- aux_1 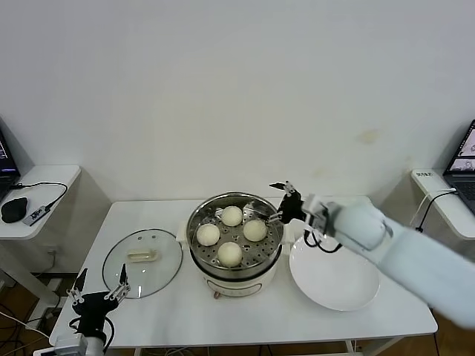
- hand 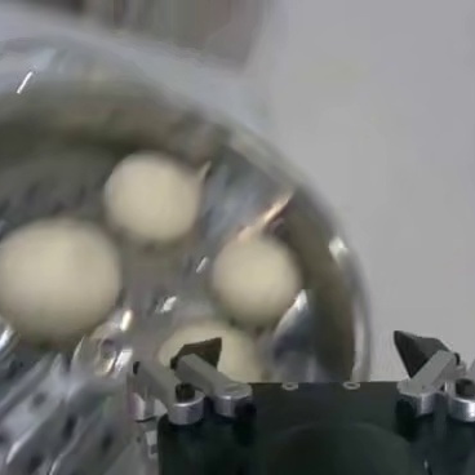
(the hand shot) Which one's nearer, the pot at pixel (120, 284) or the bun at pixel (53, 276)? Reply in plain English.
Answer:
The nearer to the camera, of the pot at pixel (120, 284) and the bun at pixel (53, 276), is the bun.
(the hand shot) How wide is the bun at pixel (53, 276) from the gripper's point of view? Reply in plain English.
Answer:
The width of the bun at pixel (53, 276) is 7.8 centimeters.
